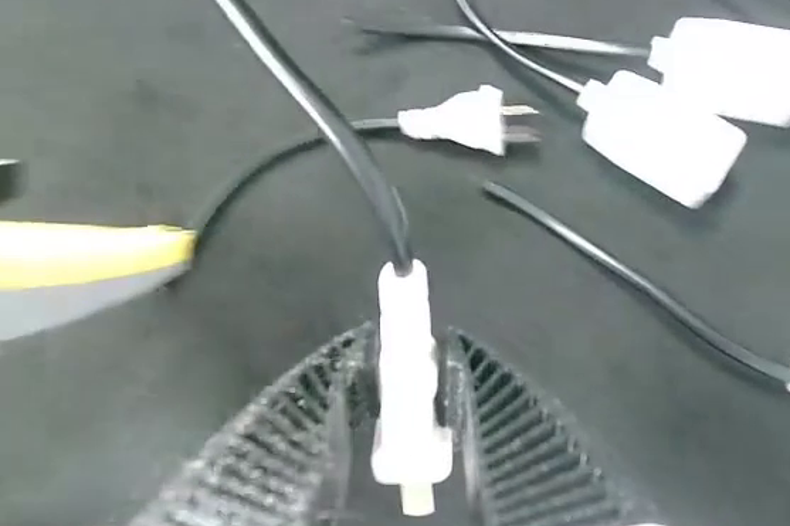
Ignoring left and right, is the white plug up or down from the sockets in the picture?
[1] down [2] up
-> [1]
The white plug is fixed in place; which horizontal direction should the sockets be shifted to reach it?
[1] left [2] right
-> [1]
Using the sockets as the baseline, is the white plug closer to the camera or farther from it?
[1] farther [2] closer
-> [2]
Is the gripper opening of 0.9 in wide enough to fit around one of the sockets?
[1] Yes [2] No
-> [2]
